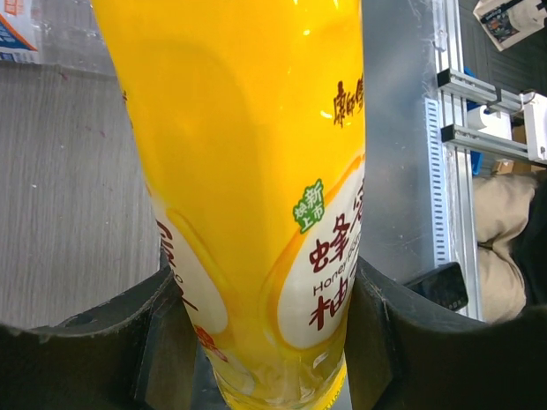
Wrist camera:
**Question:** Tell me the distance from the camera to the yellow bottle at (259, 172). I need it in inches. Use a full sentence.
**Answer:** The distance from the camera to the yellow bottle at (259, 172) is 2.6in.

**Question:** what is distance of pixel (327, 186) to the camera
I need it in inches. Tell me briefly.
**Answer:** The range from the camera to pixel (327, 186) is 2.8in.

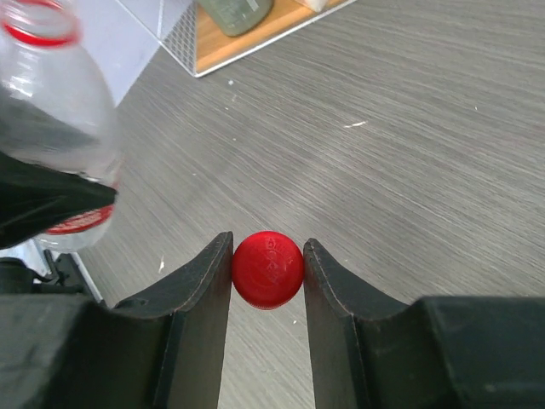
**Question:** Tell me the distance from the camera to the small round red plastic cap at (267, 267). I need it in inches. Use a full sentence.
**Answer:** The distance from the camera to the small round red plastic cap at (267, 267) is 5.2in.

**Question:** what is distance of pixel (524, 240) to the camera
I need it in inches. Tell me briefly.
**Answer:** The range from the camera to pixel (524, 240) is 10.1in.

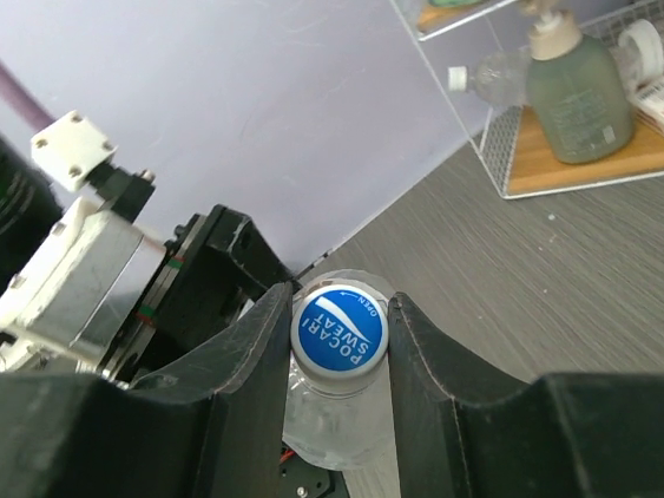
**Question:** Tell me the distance from the camera to pixel (203, 392). I need it in inches. Tell me briefly.
**Answer:** The distance from the camera to pixel (203, 392) is 2.7in.

**Question:** what is distance of the soap dispenser at (571, 90) to the camera
I need it in inches. Use a full sentence.
**Answer:** The range from the camera to the soap dispenser at (571, 90) is 17.4in.

